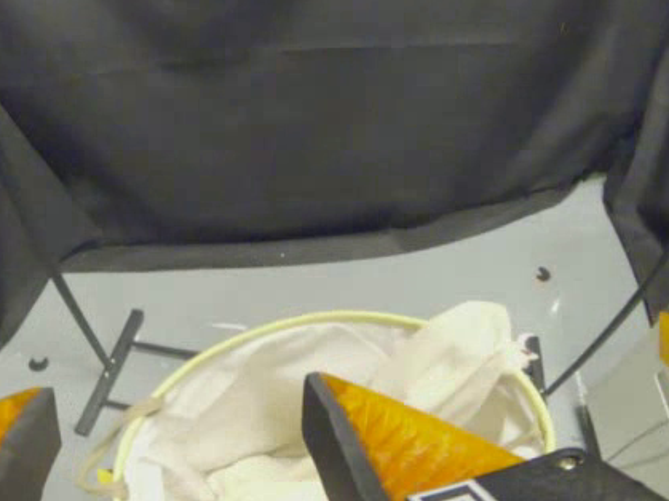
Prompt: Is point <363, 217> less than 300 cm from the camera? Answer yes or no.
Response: yes

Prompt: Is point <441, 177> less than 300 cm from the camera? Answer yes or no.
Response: yes

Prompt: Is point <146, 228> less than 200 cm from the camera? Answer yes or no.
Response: yes

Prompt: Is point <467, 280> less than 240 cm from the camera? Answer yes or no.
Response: yes

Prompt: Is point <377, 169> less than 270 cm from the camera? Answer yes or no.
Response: yes

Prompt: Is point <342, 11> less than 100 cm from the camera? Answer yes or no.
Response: yes

